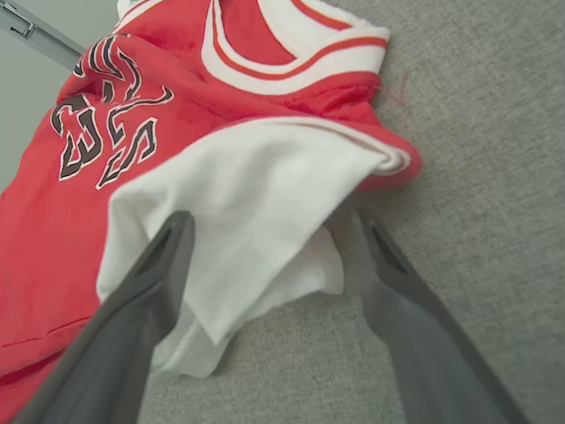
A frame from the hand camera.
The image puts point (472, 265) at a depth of 4.3 inches.
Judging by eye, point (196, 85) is 7.2 inches from the camera.
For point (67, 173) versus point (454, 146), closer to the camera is point (454, 146).
